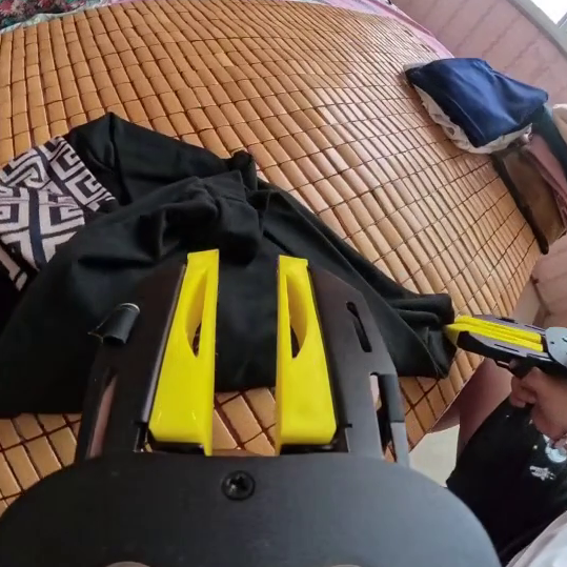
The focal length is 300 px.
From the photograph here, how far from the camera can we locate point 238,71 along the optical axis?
14.04 inches

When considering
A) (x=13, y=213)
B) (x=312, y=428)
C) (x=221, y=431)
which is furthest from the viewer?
(x=221, y=431)

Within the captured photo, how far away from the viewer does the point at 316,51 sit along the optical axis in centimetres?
44.8

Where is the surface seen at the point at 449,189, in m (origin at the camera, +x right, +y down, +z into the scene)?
(0.274, -0.145, 0.428)

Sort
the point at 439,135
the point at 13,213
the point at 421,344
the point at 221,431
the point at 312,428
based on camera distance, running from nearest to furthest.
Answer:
the point at 312,428
the point at 13,213
the point at 221,431
the point at 421,344
the point at 439,135

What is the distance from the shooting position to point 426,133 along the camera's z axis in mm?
465

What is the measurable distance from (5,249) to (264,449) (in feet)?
0.798

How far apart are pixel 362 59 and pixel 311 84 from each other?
22.0 cm

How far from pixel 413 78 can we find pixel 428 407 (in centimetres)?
60.4

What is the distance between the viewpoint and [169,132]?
0.287m

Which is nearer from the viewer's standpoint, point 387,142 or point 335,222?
point 335,222

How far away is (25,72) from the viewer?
9.29 inches

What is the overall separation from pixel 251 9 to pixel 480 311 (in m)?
0.686

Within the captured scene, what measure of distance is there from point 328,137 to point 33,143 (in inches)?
14.41

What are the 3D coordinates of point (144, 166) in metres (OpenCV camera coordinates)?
(-0.136, -0.114, 0.257)

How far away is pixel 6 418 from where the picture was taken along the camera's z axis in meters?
0.155

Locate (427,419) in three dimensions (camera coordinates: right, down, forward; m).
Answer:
(0.158, 0.148, 0.287)

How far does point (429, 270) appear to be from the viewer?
35.1 cm

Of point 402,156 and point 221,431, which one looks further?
point 402,156

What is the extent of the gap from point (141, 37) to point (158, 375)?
0.502 meters

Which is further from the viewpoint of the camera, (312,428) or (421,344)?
(421,344)

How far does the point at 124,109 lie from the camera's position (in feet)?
0.900

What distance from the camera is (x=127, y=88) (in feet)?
0.932
